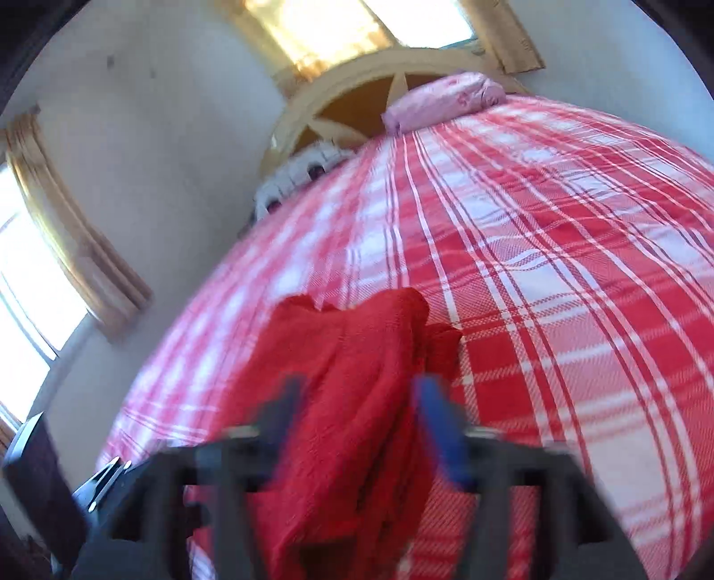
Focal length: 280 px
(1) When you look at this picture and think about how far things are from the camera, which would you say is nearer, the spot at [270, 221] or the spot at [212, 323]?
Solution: Going with the spot at [212, 323].
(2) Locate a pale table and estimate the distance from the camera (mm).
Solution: I can't spot any pale table.
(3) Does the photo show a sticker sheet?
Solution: no
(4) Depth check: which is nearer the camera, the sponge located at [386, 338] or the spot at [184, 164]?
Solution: I don't see a sponge.
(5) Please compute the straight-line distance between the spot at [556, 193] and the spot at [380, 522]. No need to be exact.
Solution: 375 mm
